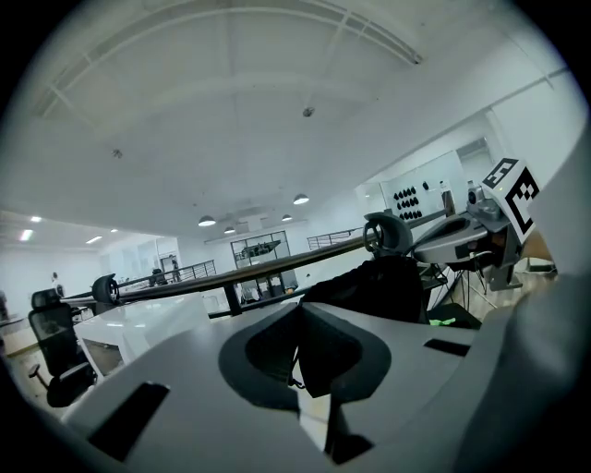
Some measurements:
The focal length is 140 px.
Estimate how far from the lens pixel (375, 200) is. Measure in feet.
That's 13.8 feet.
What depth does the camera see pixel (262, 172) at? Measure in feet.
I'd say 12.7 feet.
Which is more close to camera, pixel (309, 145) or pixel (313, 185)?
Pixel (309, 145) is closest.
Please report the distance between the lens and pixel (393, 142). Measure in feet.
Its depth is about 7.2 feet.
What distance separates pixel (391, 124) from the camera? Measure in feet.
Its depth is about 6.5 feet.
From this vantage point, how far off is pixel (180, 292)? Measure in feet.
The depth is 2.1 feet.
